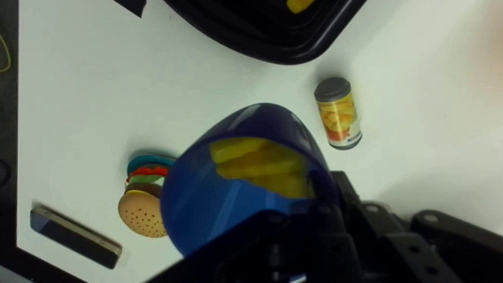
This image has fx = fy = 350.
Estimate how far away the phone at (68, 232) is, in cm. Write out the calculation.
Physical size ≈ 14.6 cm
Endpoints: (30, 213), (118, 258)
Apparent size = sqrt((118 - 30)^2 + (258 - 213)^2) = 99 px
Depth = focal length * physical size / apparent size = 350 * 14.6 / 99 = 51.6 cm
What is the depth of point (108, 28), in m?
0.298
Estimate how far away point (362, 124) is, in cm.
29.5
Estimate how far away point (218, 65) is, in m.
0.293
